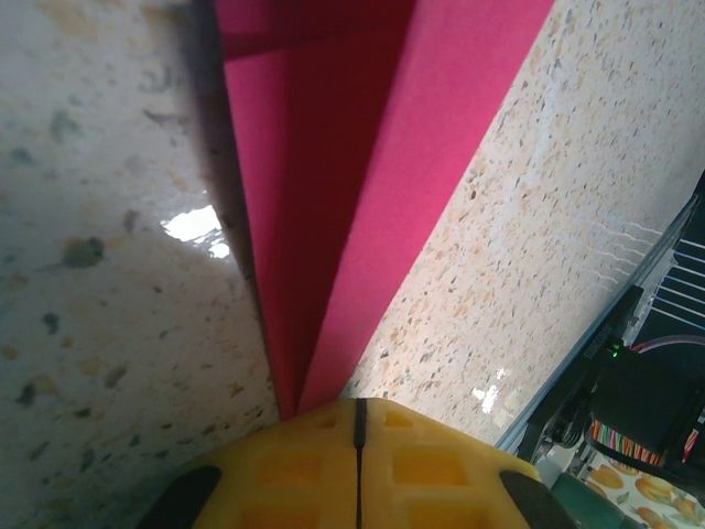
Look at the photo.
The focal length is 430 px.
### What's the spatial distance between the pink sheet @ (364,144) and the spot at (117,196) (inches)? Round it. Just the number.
1

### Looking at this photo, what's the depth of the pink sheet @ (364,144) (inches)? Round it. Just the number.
2

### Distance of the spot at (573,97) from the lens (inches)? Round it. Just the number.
5

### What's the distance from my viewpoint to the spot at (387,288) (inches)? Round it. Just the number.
3

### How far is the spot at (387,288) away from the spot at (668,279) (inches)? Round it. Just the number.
25

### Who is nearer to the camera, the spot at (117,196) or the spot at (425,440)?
spot at (117,196)

